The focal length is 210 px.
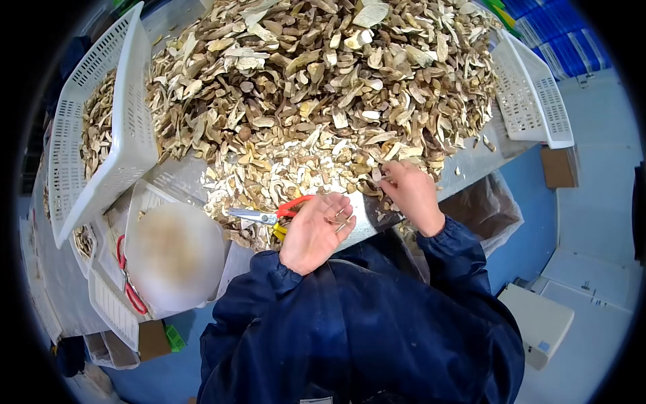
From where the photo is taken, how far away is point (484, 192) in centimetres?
68.9

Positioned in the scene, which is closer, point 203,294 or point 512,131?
point 203,294

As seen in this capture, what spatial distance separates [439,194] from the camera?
445 mm

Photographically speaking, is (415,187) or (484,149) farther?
(484,149)

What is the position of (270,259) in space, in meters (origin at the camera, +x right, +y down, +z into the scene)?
(-0.092, 0.064, 0.284)

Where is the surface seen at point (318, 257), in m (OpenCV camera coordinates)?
(-0.022, 0.064, 0.303)

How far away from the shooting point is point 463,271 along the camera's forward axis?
31.7 cm

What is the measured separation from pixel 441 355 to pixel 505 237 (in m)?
0.600

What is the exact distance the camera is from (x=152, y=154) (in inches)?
12.31

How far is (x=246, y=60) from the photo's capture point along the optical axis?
222mm

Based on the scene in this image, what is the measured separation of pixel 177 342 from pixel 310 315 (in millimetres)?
1695

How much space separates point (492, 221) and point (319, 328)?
2.757ft

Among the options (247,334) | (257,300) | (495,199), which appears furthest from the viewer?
(495,199)

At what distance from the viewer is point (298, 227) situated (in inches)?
11.46

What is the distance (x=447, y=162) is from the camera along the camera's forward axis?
17.49 inches

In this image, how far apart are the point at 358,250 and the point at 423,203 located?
0.192m

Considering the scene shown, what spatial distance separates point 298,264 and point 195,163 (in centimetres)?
29.9

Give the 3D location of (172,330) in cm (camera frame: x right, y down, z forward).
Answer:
(-127.1, 91.7, 106.1)

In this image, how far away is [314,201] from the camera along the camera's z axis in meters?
0.304

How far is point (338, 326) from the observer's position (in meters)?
0.209

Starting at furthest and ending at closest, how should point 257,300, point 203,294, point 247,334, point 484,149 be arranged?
point 484,149 → point 203,294 → point 257,300 → point 247,334

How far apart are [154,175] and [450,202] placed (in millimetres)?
1179
